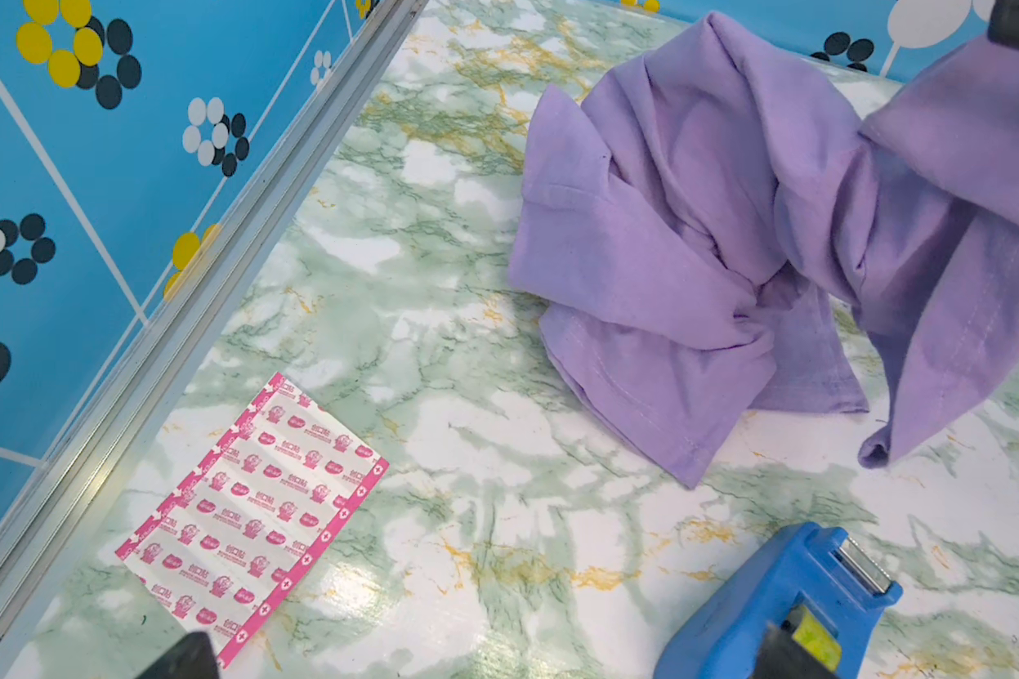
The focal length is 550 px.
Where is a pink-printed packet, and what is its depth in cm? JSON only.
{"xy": [254, 514], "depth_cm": 29.8}
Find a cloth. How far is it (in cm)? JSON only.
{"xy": [717, 198], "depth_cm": 29.2}
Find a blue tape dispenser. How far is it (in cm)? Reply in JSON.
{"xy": [810, 586], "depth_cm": 26.6}
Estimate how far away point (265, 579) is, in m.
0.28
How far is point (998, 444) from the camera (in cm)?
34.0
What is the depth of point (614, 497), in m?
0.31
